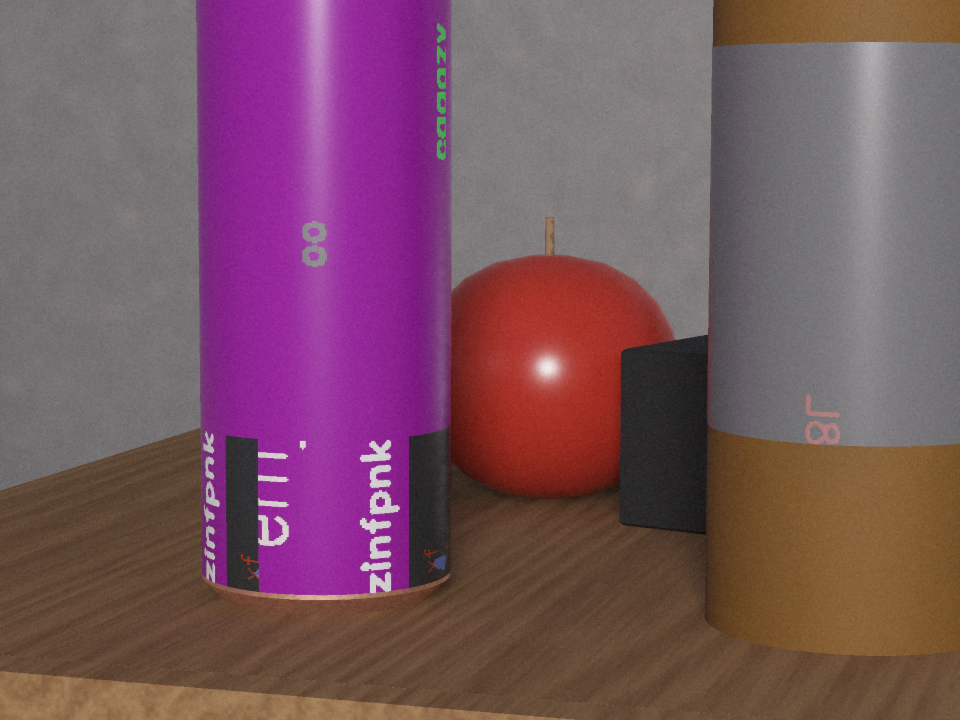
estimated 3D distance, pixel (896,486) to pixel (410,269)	4.2 inches.
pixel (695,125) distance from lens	135.9 inches.
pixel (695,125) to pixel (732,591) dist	120.5 inches.
